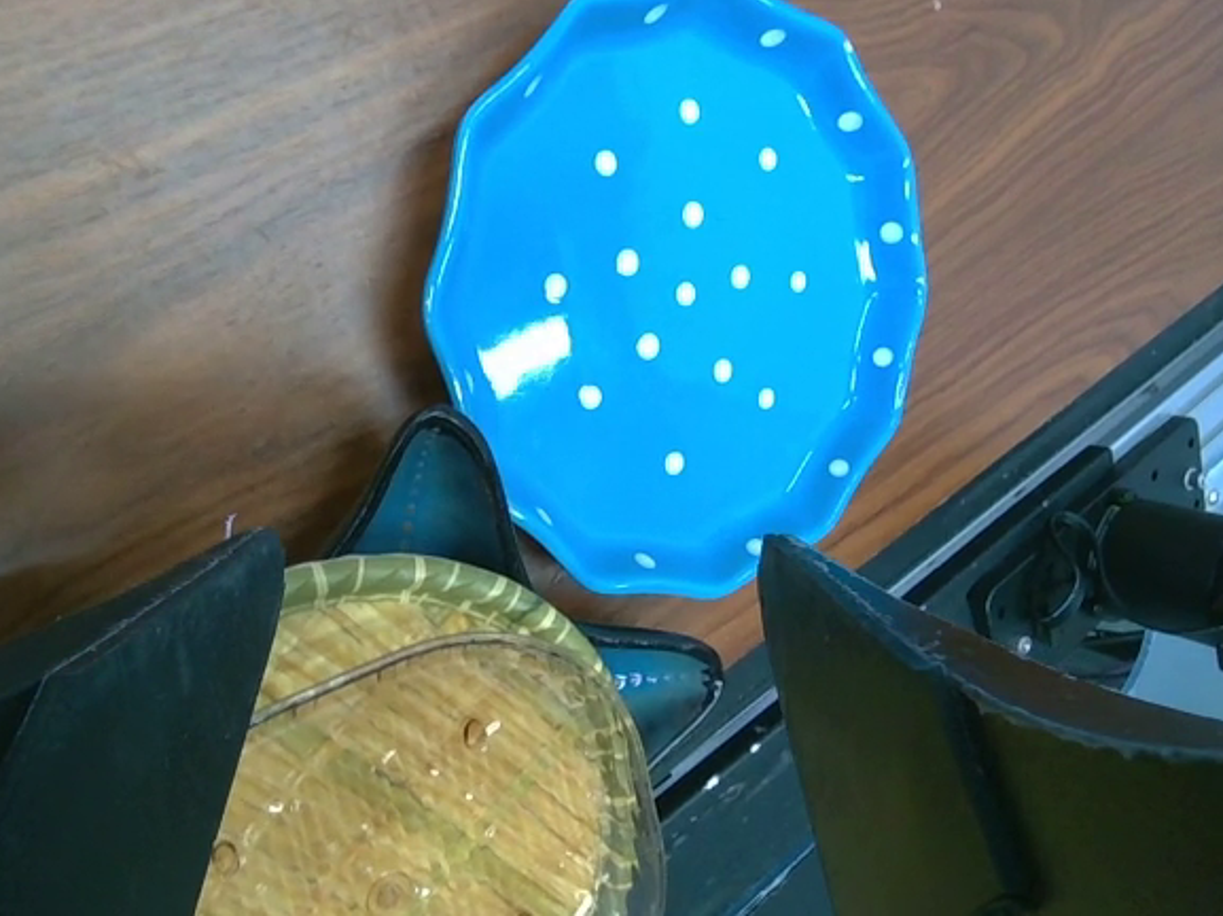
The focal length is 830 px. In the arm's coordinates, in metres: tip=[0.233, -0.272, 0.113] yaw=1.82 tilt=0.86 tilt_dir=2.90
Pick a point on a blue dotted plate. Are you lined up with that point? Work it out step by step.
Blue dotted plate: pixel (675, 300)
Spot straight below the gripper: (406, 489)
Offset right in the picture ≈ 0.102 m
Offset up in the picture ≈ 0.048 m
Picture right, in the arm's axes = (cos(yaw), sin(yaw)) = (cos(1.82), sin(1.82)) = (-0.247, 0.969)
Picture up, in the arm's axes = (-sin(yaw), cos(yaw)) = (-0.969, -0.247)
Move = offset right · picture right + offset up · picture up = 0.102 · (-0.247, 0.969) + 0.048 · (-0.969, -0.247) = (-0.072, 0.087) m
New position = tip + move = (0.233, -0.272) + (-0.072, 0.087) = (0.161, -0.185) m
Length of the move = √((-0.072)² + 0.087²) = 0.113 m
Lined up (within 0.02 m)? 0.113 ≥ 0.02, so no
